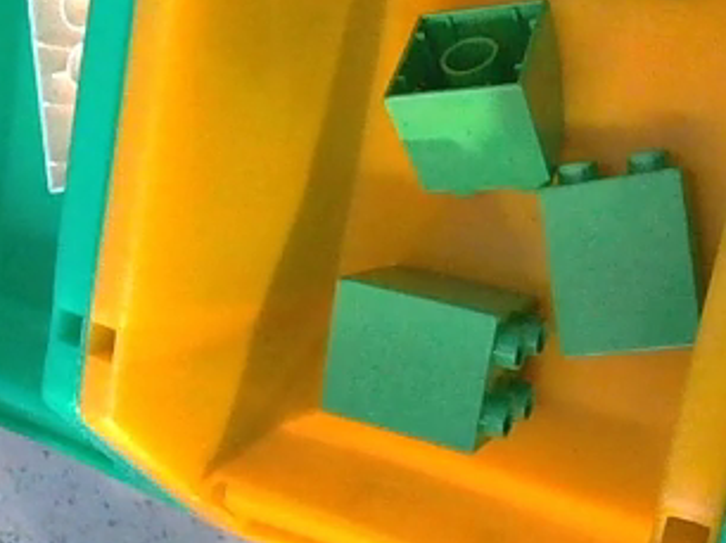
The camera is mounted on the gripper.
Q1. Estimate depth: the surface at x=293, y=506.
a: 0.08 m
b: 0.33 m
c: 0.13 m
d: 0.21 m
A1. d

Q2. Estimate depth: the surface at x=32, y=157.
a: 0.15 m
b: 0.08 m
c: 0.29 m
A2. c

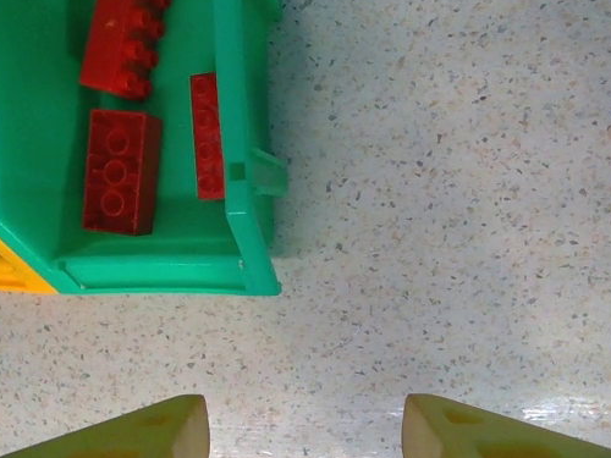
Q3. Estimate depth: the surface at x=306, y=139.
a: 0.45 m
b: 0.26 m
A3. b

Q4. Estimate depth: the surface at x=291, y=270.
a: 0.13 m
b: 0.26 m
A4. b

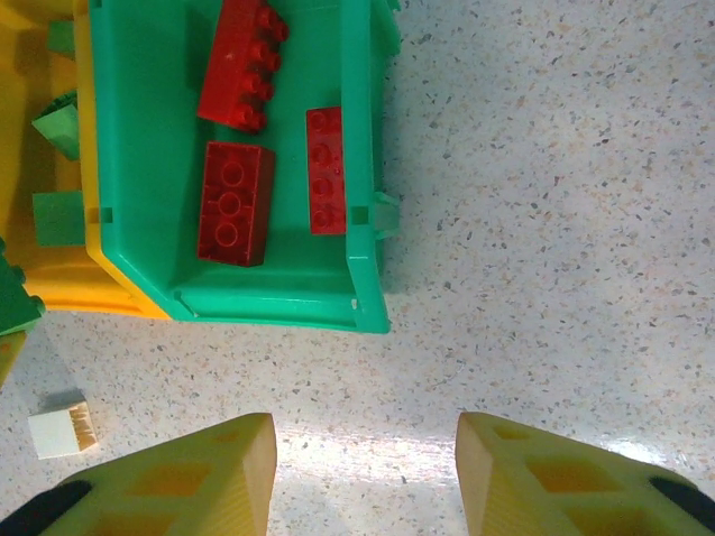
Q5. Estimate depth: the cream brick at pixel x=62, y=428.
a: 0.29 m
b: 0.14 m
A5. a

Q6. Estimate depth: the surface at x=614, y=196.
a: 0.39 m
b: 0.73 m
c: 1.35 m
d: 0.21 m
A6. d

